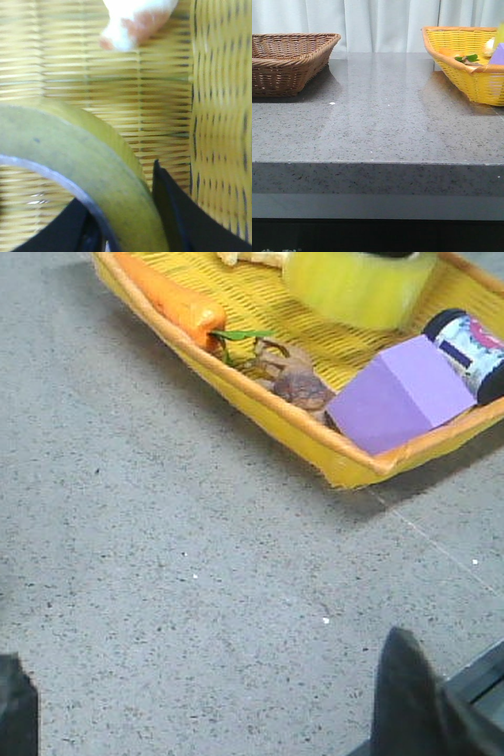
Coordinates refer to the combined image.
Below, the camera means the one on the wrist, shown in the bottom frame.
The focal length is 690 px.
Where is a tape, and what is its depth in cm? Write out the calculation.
Location: (362, 277)
Edge pixels: (288, 288), (424, 288)
Apparent span = 424 − 288 = 136 px
Physical span ≈ 10.7 cm
Depth = focal length × physical span / apparent span = 690 × 10.7 / 136 = 54.3 cm
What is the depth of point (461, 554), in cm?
44.7
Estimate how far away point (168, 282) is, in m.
0.566
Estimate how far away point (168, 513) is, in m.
0.441
